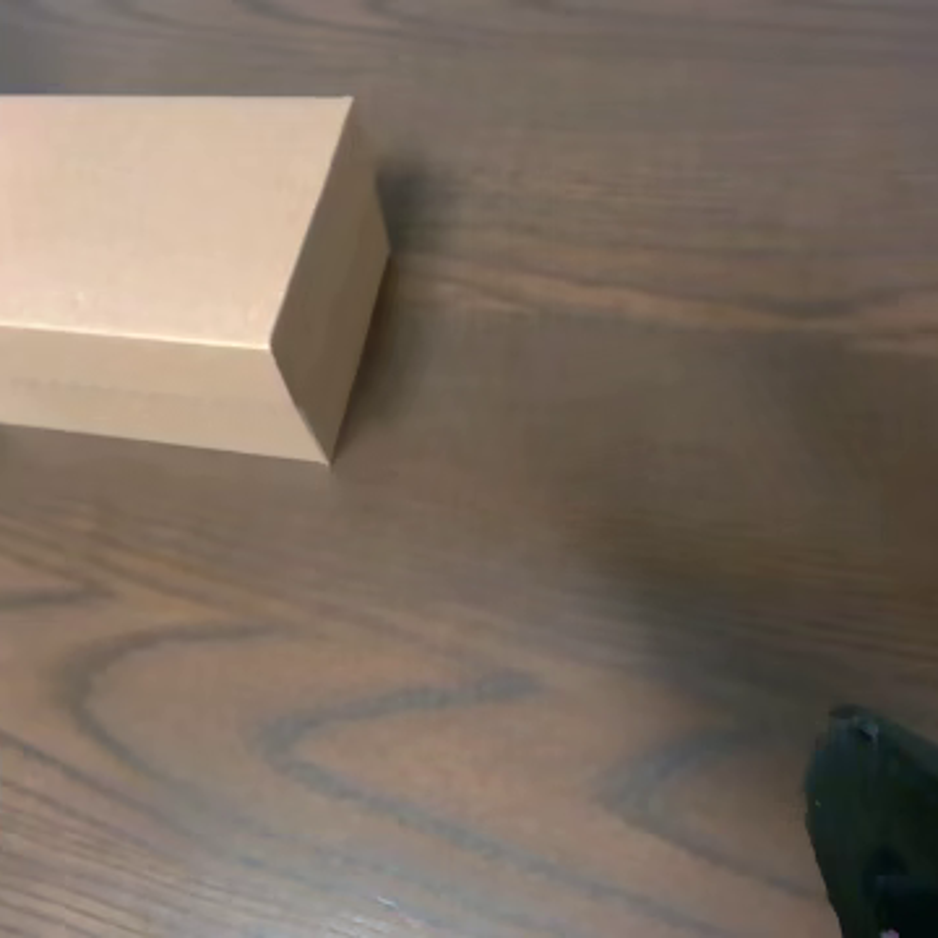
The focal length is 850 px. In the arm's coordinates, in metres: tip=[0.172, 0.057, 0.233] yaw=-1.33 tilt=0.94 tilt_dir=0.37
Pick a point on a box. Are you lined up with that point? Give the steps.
Box: pixel (123, 282)
Where the gripper would land if it went straight down: (514, 883)
Offset right in the image: about -0.133 m
Offset up in the image: about 0.209 m
Image right, in the arm's axes = (cos(yaw), sin(yaw)) = (cos(-1.33), sin(-1.33)) = (0.238, -0.971)
Image up, in the arm's axes = (-sin(yaw), cos(yaw)) = (0.971, 0.238)
Move = offset right * image right + offset up * image up = -0.133 * (0.238, -0.971) + 0.209 * (0.971, 0.238) = (0.171, 0.179) m
New position = tip + move = (0.172, 0.057) + (0.171, 0.179) = (0.343, 0.236) m
Length of the move = sqrt(0.171^2 + 0.179^2) = 0.248 m
Lined up (within 0.02 m)? 0.248 >= 0.02, so no
